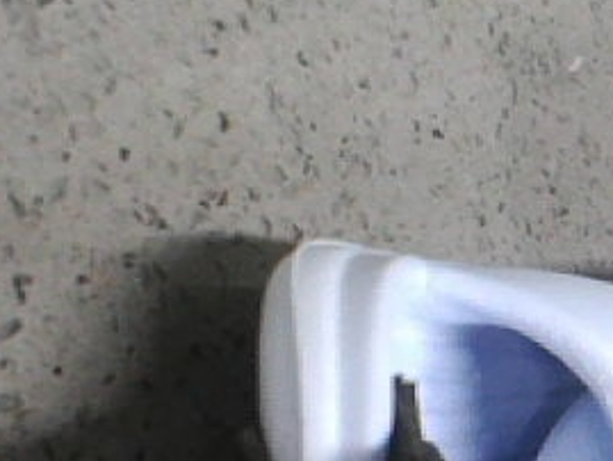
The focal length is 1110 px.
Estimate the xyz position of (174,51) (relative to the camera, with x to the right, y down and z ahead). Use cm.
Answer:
(-1.8, -2.5, 15.7)

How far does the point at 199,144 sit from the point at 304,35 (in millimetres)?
31

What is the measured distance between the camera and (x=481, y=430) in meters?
0.16

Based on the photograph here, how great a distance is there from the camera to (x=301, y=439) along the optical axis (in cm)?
11.7

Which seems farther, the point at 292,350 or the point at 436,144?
the point at 436,144

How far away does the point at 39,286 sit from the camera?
0.440 ft

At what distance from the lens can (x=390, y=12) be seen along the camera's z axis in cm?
19.3

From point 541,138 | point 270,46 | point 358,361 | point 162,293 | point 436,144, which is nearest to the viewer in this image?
point 358,361

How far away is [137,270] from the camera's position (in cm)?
14.4

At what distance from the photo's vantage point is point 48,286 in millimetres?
135

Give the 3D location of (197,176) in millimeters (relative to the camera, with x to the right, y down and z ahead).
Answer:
(-15, -7, 155)

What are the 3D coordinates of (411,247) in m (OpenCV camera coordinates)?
(0.017, 0.003, 0.184)

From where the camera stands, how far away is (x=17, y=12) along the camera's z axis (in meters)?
0.14

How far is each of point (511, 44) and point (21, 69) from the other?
0.362 ft

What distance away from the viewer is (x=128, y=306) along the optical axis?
142 millimetres

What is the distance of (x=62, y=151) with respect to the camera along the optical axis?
14.0cm

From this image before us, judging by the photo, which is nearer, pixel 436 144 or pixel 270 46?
pixel 270 46

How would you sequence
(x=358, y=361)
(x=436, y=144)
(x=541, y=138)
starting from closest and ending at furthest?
(x=358, y=361) < (x=436, y=144) < (x=541, y=138)

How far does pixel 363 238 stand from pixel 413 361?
33 mm

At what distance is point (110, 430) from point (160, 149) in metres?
0.04

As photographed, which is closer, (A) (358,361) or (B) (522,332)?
(A) (358,361)

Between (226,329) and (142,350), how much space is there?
0.048ft

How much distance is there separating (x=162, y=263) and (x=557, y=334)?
2.10 inches
